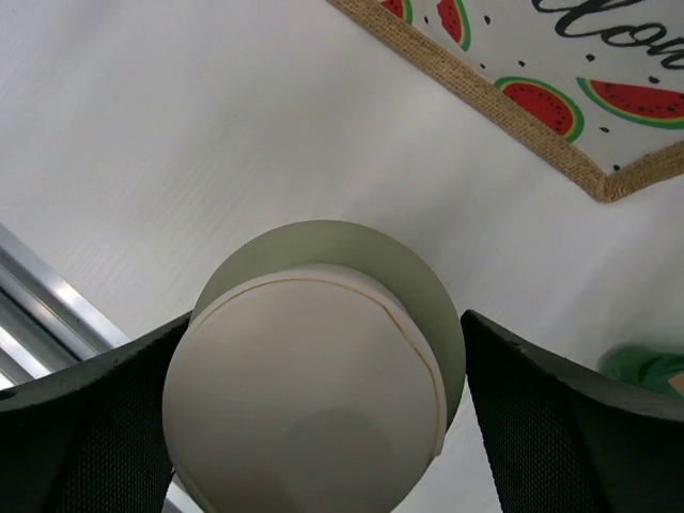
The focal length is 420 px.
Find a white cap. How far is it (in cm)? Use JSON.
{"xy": [305, 401], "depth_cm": 7.4}
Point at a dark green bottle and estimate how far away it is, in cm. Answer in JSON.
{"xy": [656, 371], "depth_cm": 17.9}
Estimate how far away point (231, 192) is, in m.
0.22
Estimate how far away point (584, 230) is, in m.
0.21
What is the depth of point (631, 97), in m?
0.15
